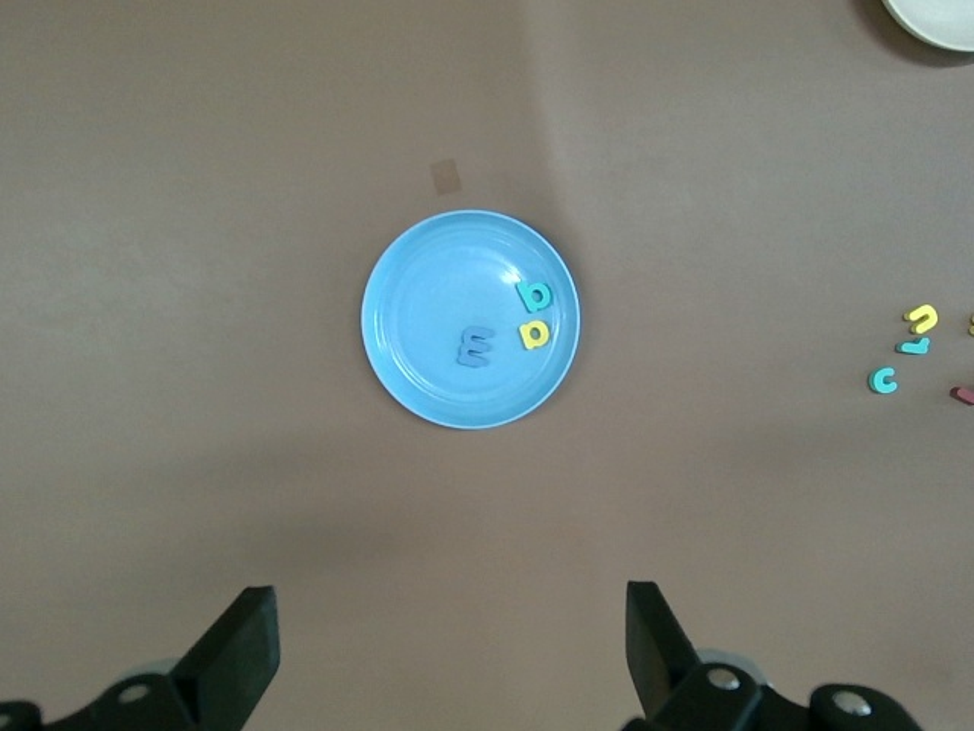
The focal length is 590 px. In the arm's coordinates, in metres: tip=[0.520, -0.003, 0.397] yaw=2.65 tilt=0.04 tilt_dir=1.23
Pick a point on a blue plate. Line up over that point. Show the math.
Blue plate: at (472, 316)
Going straight down, the gripper lands at: (479, 385)
Gap right in the picture ≈ -0.005 m
Gap up in the picture ≈ 0.067 m
Picture right, in the arm's axes = (cos(yaw), sin(yaw)) = (cos(2.65), sin(2.65)) = (-0.882, 0.472)
Picture up, in the arm's axes = (-sin(yaw), cos(yaw)) = (-0.472, -0.882)
Move = gap right × picture right + gap up × picture up = -0.005 × (-0.882, 0.472) + 0.067 × (-0.472, -0.882) = (-0.027, -0.061) m
New position = tip + move = (0.520, -0.003) + (-0.027, -0.061) = (0.493, -0.064) m
Distance to move = √((-0.027)² + (-0.061)²) = 0.067 m
Lined up already (within 0.02 m)? 0.067 ≥ 0.02, so no
